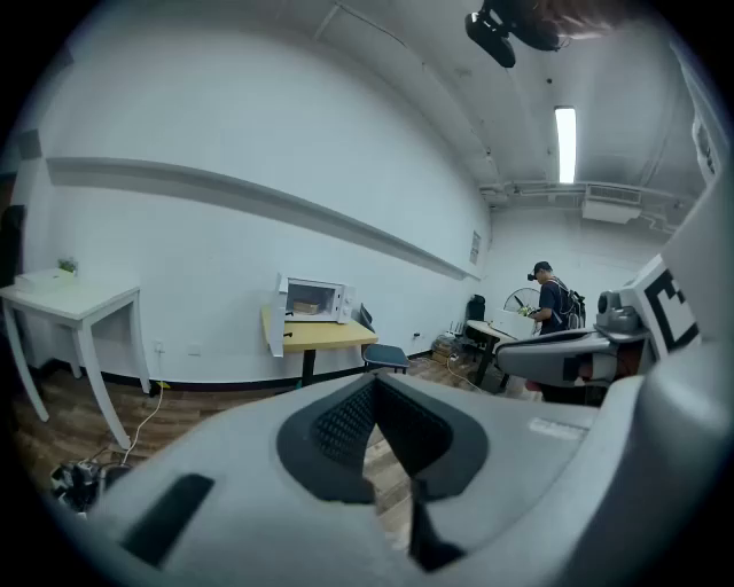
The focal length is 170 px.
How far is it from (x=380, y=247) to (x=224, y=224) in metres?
1.339

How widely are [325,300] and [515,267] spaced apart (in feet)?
12.009

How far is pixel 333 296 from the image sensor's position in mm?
1078

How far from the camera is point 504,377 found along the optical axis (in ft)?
6.671

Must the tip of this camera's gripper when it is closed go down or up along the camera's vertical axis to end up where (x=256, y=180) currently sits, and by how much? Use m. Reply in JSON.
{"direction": "up", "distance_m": 0.750}

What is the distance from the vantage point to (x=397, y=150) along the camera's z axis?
4.697 ft

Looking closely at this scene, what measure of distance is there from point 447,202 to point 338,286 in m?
1.985

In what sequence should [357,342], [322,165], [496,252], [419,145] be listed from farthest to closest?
[496,252] > [419,145] > [322,165] > [357,342]

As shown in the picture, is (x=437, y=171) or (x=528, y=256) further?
(x=528, y=256)

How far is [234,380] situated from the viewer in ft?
3.567

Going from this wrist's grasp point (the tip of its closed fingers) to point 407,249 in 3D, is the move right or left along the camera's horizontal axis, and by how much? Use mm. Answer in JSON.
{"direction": "right", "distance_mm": 416}

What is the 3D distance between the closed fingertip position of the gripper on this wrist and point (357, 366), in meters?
1.881

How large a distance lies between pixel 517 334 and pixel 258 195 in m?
2.796

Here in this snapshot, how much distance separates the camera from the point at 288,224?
1.172 metres

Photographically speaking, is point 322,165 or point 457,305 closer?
point 322,165

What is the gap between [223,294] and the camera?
3.220ft

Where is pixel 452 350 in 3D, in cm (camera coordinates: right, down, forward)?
(131.3, 94.4, 256.8)

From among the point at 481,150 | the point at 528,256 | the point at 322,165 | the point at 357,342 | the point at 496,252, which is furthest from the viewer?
the point at 496,252

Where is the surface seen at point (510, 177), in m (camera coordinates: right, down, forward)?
(2.286, -1.886, 2.053)

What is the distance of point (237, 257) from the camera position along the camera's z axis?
1.005 metres

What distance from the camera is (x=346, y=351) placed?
1690 mm

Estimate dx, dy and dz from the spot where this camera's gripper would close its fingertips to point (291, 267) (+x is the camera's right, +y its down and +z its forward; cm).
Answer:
(-61.2, -24.0, 113.4)

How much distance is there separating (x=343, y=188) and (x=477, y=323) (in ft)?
7.833

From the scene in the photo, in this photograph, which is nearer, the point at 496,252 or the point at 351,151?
the point at 351,151

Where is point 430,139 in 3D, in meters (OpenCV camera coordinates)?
(0.742, -1.913, 1.678)

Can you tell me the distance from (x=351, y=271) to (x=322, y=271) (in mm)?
278

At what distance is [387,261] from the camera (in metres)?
1.795
